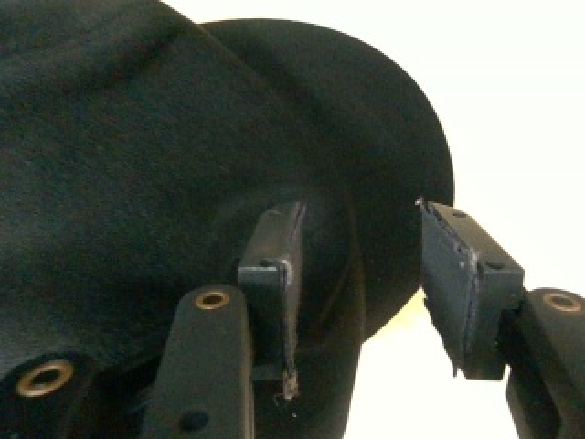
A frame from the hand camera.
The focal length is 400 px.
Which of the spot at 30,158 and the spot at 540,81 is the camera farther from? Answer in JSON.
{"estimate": "spot at 540,81"}
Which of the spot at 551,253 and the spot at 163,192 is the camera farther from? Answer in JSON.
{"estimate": "spot at 551,253"}
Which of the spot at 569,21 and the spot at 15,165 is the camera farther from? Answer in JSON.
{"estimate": "spot at 569,21"}
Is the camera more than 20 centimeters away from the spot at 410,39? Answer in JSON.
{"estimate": true}
